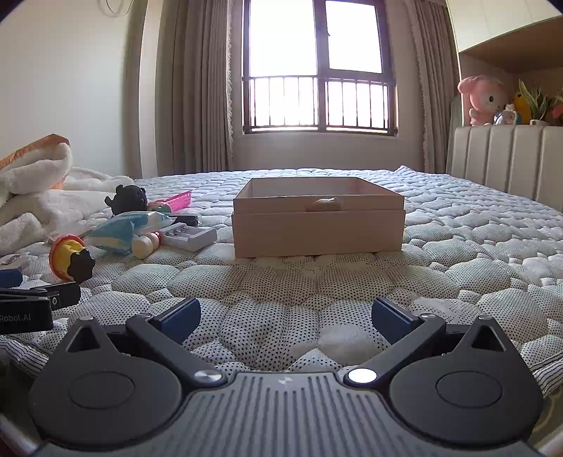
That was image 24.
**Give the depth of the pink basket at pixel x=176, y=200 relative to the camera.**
518mm

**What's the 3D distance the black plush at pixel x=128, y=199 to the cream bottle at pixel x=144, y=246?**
203mm

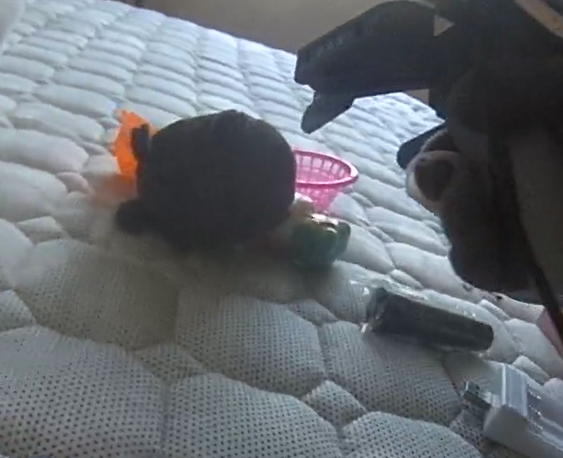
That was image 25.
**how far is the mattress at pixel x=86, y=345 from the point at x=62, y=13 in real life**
806mm

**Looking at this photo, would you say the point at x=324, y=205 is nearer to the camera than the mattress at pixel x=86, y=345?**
No

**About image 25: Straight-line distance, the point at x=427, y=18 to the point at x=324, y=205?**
193mm

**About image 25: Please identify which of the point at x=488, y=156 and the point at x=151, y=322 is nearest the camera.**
The point at x=488, y=156

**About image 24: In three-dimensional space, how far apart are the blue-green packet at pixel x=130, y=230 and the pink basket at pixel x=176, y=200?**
230mm

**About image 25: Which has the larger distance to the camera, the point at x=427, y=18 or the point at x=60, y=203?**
The point at x=60, y=203

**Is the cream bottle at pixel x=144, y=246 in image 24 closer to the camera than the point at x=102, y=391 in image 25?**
No

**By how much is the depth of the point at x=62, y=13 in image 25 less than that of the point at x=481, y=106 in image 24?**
174mm

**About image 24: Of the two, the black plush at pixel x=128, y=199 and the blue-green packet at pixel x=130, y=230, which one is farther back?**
The black plush

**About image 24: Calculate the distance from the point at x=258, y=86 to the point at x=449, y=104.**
1743mm

